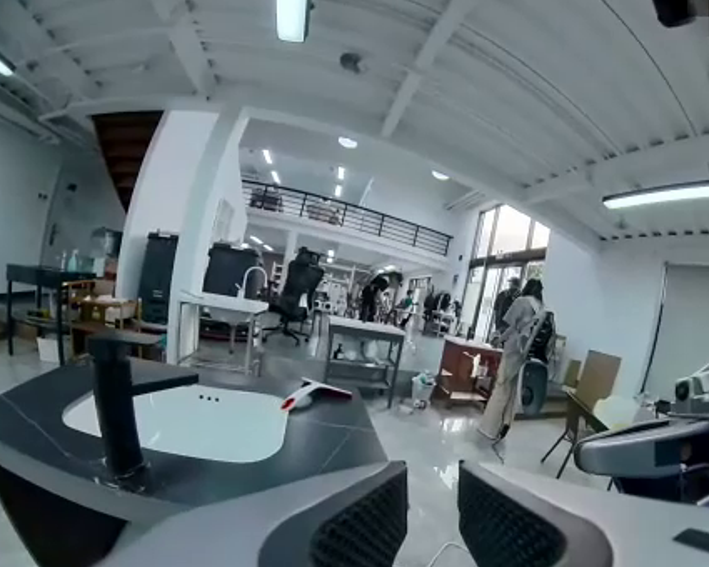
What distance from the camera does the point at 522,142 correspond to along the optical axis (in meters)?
2.039

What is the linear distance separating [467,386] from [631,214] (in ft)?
10.184

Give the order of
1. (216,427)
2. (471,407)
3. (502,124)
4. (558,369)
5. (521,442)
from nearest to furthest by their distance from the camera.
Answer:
(216,427) < (521,442) < (502,124) < (471,407) < (558,369)

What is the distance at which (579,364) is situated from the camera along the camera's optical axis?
2.802 meters

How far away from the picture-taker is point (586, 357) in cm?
273.0

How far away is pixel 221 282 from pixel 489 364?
121.20 inches

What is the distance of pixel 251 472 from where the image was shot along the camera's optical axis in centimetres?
31.0

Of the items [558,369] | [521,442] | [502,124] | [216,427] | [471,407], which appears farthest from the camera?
[558,369]

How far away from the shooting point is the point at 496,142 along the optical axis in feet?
7.297

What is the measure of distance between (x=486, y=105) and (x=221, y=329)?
3392mm

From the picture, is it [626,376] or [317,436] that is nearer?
[317,436]

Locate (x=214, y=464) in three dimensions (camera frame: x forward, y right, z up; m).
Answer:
(0.315, -0.228, -0.251)

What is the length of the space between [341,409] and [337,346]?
1822 mm

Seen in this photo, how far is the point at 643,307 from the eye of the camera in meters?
2.051

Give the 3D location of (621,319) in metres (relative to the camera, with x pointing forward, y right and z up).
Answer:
(2.336, 3.800, -0.333)

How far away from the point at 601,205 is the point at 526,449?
309.4 centimetres

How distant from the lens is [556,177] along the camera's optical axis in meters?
2.204

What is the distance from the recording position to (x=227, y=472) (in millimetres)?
302

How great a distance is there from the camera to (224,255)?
9.048 feet

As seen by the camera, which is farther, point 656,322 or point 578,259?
point 578,259

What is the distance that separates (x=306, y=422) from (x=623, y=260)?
4.587 m

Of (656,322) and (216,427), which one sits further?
(656,322)

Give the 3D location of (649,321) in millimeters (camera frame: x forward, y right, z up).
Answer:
(1912, 3910, -289)
